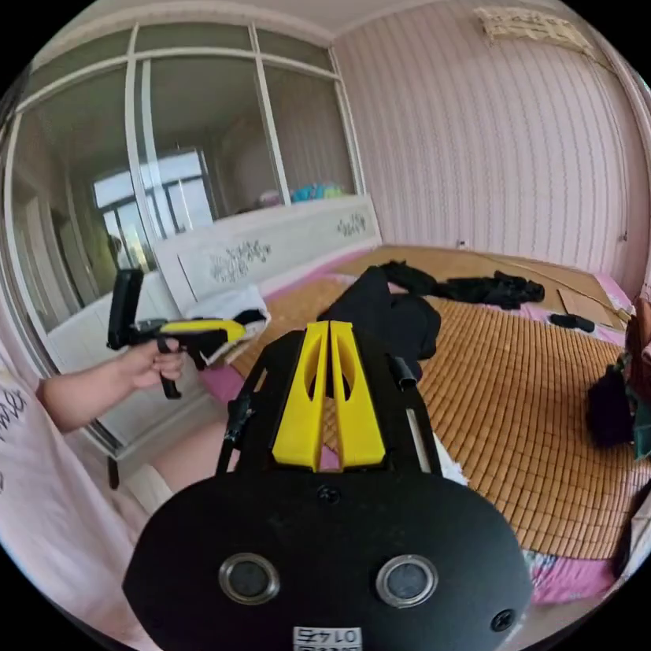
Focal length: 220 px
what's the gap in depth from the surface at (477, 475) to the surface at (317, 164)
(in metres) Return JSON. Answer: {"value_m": 1.55}
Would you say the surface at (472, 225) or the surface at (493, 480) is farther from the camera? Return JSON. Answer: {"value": "surface at (472, 225)"}
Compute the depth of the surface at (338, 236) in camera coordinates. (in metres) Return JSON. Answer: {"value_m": 1.78}
